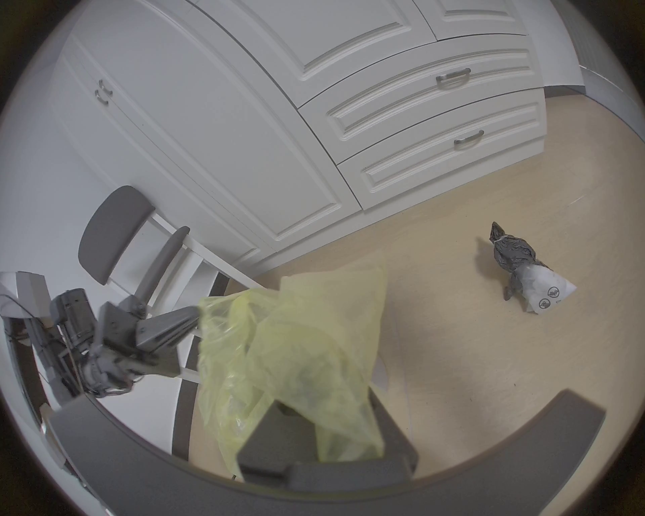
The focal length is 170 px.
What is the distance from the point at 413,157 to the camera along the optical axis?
0.42m

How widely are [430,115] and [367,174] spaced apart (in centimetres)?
24.1

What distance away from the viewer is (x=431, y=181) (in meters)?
0.48

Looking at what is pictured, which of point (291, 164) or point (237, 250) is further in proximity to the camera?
point (237, 250)

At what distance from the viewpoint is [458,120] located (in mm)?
315

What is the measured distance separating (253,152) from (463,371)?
72.1cm

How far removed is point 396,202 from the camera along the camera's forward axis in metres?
0.55

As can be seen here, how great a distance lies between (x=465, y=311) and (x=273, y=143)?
624 mm

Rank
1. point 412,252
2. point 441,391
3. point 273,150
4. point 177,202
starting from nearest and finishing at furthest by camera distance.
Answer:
point 441,391 < point 273,150 < point 412,252 < point 177,202

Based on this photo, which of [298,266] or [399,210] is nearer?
[399,210]

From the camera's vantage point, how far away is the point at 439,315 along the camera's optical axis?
1.096 feet

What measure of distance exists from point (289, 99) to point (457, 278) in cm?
58.8

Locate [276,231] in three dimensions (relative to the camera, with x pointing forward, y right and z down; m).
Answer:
(0.656, -0.175, -0.104)

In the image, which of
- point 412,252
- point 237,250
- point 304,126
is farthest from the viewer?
point 237,250

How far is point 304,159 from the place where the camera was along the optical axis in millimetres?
445

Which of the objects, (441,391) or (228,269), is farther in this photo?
(228,269)

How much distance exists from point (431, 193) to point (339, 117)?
0.39 m

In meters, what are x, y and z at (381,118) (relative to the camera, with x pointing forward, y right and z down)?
(0.348, 0.149, -0.350)

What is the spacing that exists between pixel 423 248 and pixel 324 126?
423 mm

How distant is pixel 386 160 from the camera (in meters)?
0.44

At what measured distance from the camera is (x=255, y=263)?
81.6cm

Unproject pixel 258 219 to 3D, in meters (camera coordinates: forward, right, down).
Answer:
(0.609, -0.233, -0.144)

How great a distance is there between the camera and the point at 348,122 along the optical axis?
36.3cm
